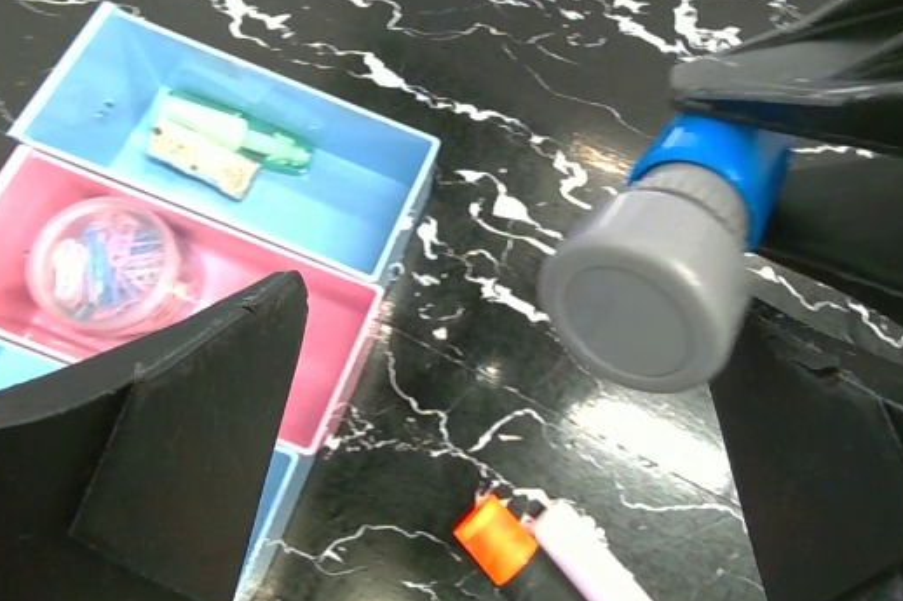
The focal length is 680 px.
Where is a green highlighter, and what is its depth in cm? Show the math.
Pixel: (241, 133)
Endpoints: (165, 97), (309, 163)
Apparent size = √((309 − 165)² + (163 − 97)²) = 158 px
Real size ≈ 8.2 cm
Distance = focal length × real size ÷ apparent size = 680 × 8.2 ÷ 158 = 35.3 cm
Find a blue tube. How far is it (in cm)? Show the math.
Pixel: (748, 157)
Endpoints: (660, 133), (776, 198)
Apparent size = √((776 − 660)² + (198 − 133)²) = 133 px
Real size ≈ 2.6 cm
Distance = focal length × real size ÷ apparent size = 680 × 2.6 ÷ 133 = 13.3 cm
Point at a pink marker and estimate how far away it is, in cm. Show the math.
Pixel: (563, 532)
Endpoints: (577, 587), (613, 556)
Apparent size = √((613 − 577)² + (587 − 556)²) = 48 px
Real size ≈ 2.2 cm
Distance = focal length × real size ÷ apparent size = 680 × 2.2 ÷ 48 = 31.2 cm
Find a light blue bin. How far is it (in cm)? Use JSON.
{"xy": [346, 215], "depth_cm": 37.0}
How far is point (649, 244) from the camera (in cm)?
10.1
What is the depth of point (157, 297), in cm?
30.2
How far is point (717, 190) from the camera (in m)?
0.119
